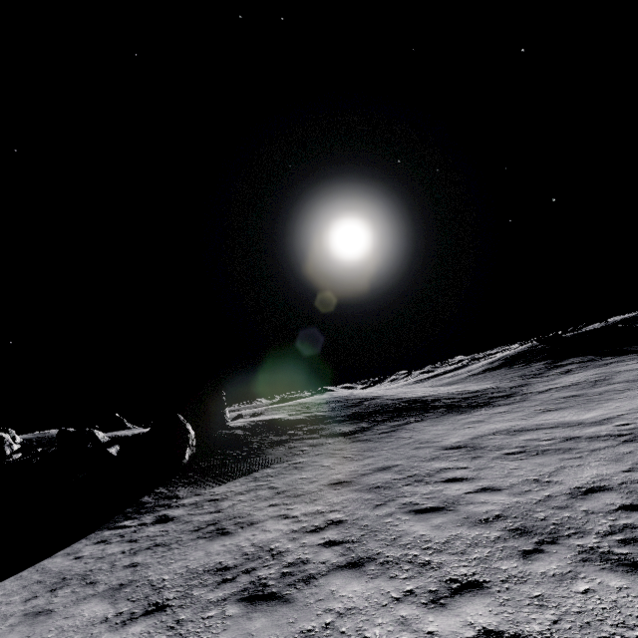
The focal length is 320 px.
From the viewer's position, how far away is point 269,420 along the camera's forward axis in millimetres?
25734

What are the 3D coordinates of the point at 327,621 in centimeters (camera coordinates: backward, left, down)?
(-471, -13, 447)

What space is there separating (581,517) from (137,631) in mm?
8246

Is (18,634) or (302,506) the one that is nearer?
(18,634)

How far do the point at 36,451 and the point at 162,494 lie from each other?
15900 mm

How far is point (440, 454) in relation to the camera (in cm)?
1190

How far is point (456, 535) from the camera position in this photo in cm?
625

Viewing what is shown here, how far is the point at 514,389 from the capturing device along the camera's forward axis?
21.7m

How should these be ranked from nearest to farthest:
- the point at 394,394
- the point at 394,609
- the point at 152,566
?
the point at 394,609 → the point at 152,566 → the point at 394,394

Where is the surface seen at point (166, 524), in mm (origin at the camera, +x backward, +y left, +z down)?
(-11422, 5443, 7371)

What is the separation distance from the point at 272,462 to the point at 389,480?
27.1 ft

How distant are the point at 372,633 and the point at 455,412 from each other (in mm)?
16280

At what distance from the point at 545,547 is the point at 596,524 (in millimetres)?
1126

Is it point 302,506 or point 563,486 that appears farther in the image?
point 302,506

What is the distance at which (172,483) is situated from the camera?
16266 mm

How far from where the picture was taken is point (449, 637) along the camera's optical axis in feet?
12.8

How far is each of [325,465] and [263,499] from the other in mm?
3411

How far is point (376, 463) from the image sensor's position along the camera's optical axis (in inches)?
497

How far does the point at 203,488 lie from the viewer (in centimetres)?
1502

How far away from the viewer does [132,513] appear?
13.7 m

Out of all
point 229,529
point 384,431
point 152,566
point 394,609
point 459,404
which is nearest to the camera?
point 394,609

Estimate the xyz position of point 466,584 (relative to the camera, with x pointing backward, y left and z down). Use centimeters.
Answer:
(-479, -221, 399)

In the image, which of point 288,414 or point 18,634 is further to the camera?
point 288,414
